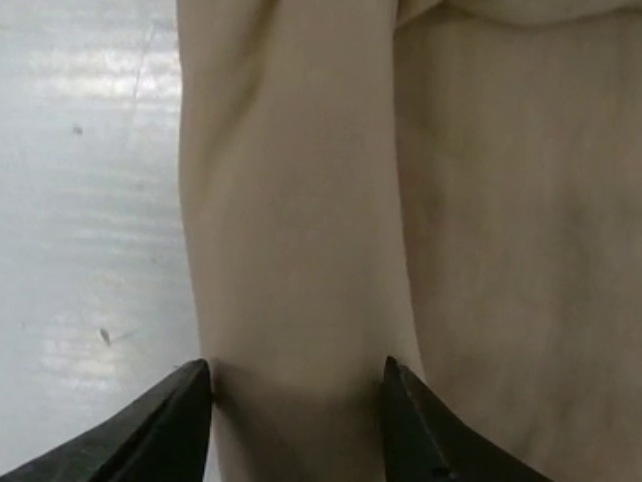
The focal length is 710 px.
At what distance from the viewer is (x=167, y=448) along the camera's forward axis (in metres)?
0.109

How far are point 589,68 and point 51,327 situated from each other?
14.1 centimetres

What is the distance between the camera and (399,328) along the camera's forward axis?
0.142 m

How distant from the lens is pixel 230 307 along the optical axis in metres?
0.136

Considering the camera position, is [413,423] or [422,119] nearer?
[413,423]

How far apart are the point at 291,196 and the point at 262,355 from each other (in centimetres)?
3.2

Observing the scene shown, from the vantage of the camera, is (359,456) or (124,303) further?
(124,303)

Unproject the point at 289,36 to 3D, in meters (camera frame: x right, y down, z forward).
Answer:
(-0.006, -0.037, 0.132)

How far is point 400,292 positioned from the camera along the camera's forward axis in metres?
0.142

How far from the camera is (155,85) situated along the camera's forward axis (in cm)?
16.9

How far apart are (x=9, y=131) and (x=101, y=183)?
2.6 cm

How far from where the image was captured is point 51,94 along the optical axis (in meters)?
0.171

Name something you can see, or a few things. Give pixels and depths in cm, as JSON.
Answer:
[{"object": "tan roll", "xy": [291, 228], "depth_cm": 13.3}]

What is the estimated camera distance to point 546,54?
158 millimetres

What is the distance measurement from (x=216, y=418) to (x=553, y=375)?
0.079m

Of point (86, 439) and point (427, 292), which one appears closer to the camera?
point (86, 439)

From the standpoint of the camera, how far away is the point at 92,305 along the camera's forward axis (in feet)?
0.574

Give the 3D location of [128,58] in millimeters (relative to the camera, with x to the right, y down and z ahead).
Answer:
(-45, -43, 169)
